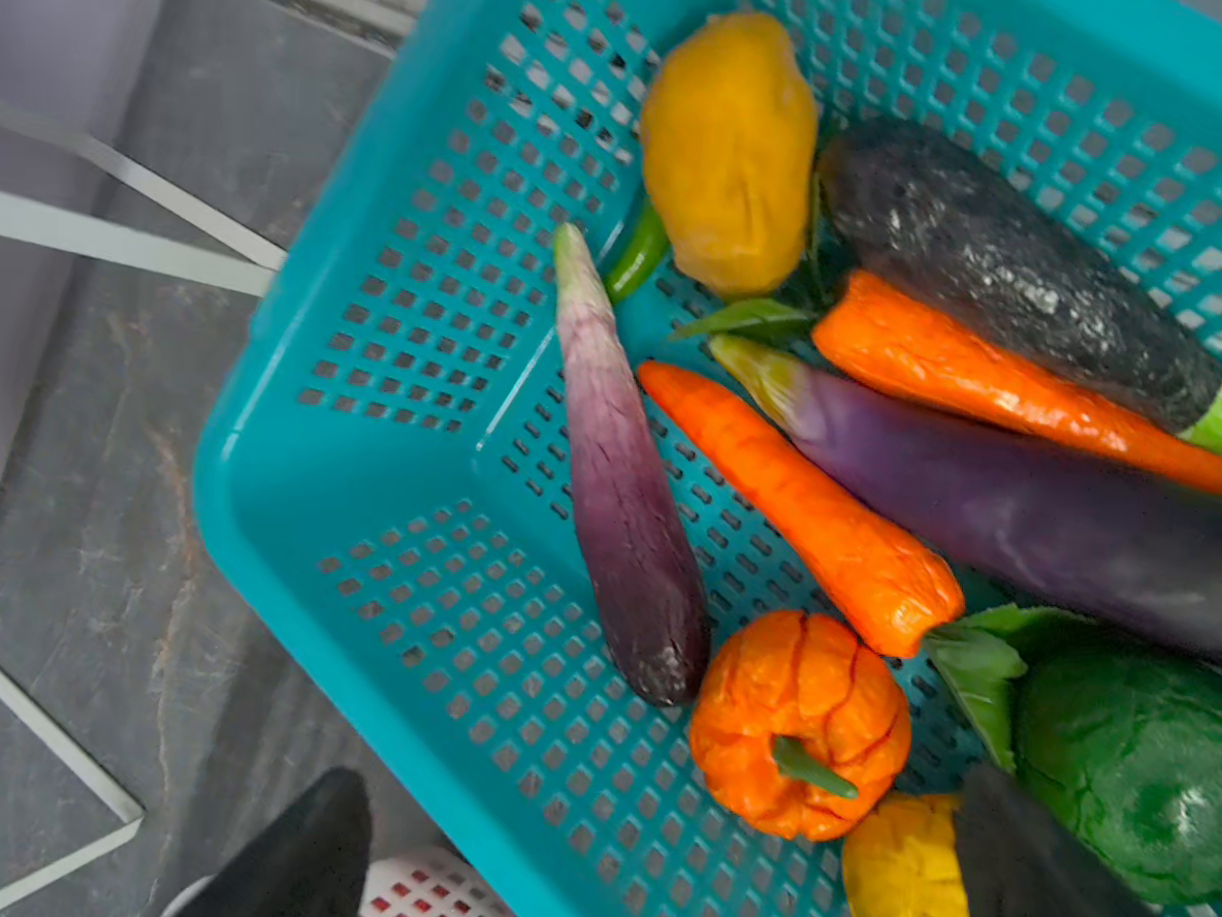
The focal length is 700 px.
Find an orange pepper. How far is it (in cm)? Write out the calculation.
Pixel: (799, 698)
Opposite edges: (730, 810), (863, 646)
Size in pixels = sqrt((863 - 730)^2 + (810 - 646)^2) = 211 px
Real size ≈ 6.4 cm
Distance = focal length * real size / size in pixels = 700 * 6.4 / 211 = 21.2 cm
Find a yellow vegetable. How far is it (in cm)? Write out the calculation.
Pixel: (730, 104)
Opposite edges: (642, 146), (811, 163)
Size in pixels = sqrt((811 - 642)^2 + (163 - 146)^2) = 170 px
Real size ≈ 5.5 cm
Distance = focal length * real size / size in pixels = 700 * 5.5 / 170 = 22.6 cm
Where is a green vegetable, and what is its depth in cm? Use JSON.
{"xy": [1150, 758], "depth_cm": 18.8}
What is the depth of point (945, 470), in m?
0.220
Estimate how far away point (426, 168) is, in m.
0.219
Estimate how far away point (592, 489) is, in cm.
25.7
